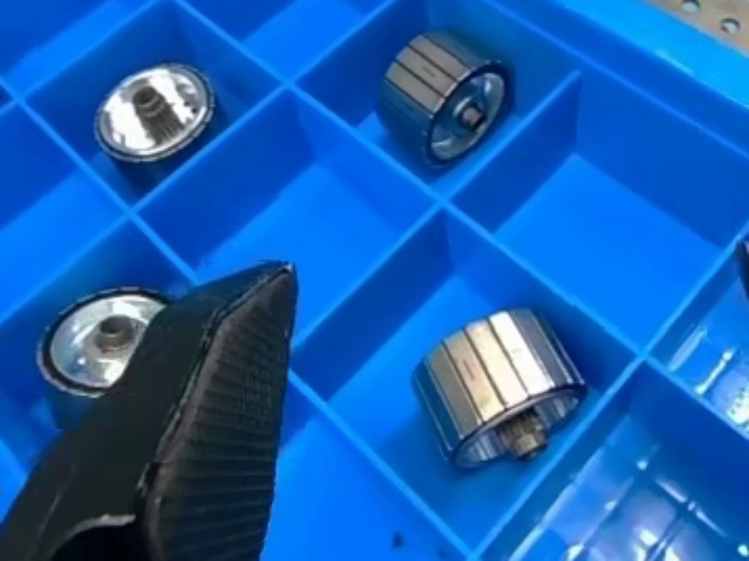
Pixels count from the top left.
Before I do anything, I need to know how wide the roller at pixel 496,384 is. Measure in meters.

0.032 m

